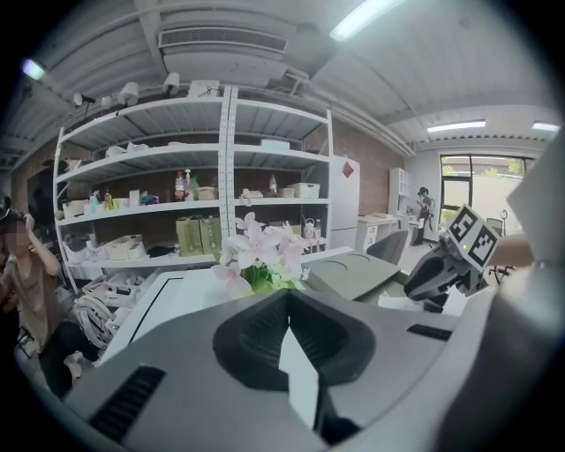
> Checking: how far is the point at (174, 184) from my camera right now? Round it.
124 cm.
> the depth at the point at (190, 237)? Round it.
90 cm.
> Which sits closer to the camera, the point at (309, 190) or the point at (355, 267), in this frame?
The point at (355, 267).
> In terms of distance from the camera, does the point at (359, 259) exceed the point at (170, 207)? Return a boolean.
False
> Please tell me the depth of the point at (226, 119) as seen from the camera. Round it.
81 cm.
